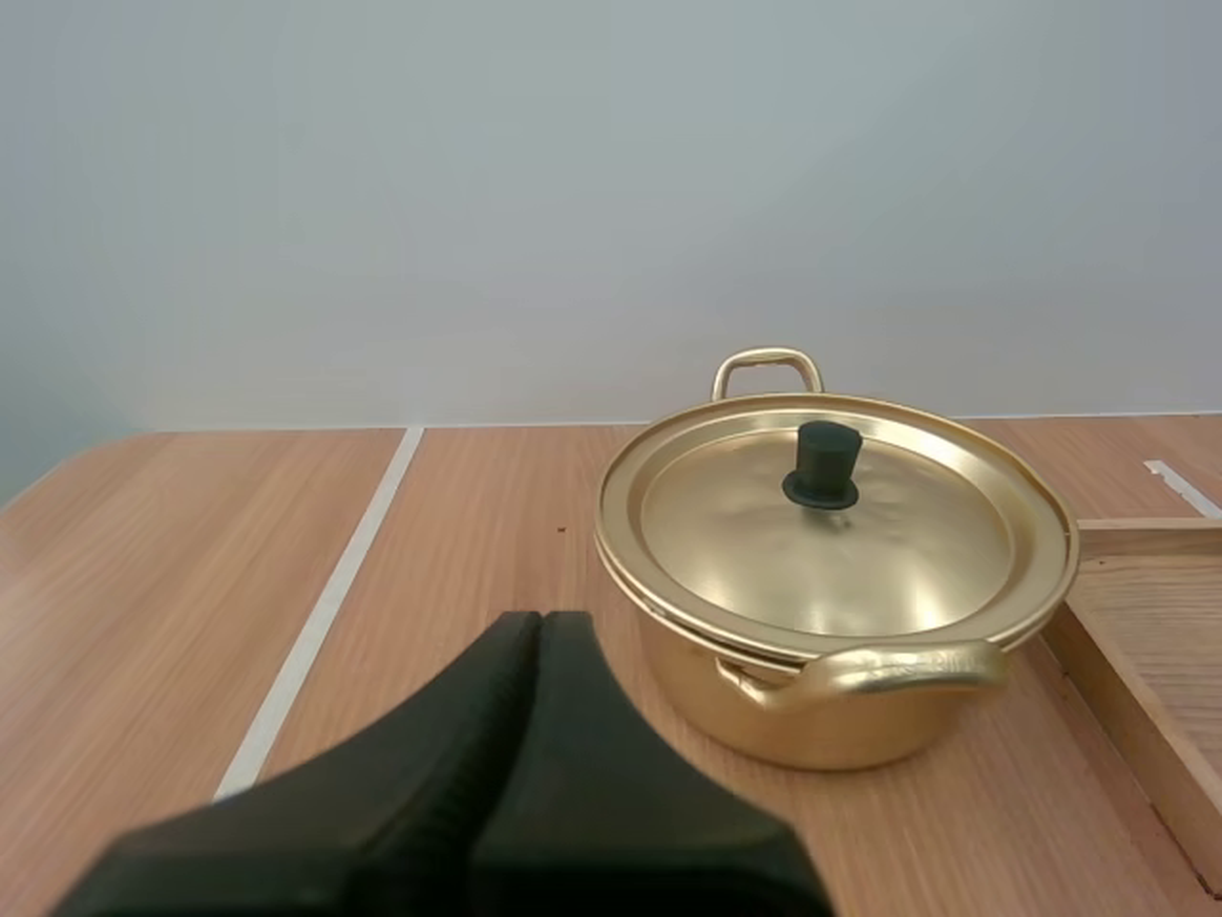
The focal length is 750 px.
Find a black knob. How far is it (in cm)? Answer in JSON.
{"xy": [827, 465], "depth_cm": 26.0}
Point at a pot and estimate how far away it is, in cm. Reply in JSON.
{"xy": [839, 719], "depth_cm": 23.3}
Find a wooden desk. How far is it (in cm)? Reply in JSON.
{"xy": [189, 575], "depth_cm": 36.1}
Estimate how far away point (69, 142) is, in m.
0.399
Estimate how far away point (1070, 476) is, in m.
0.421
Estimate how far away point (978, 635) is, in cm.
21.0
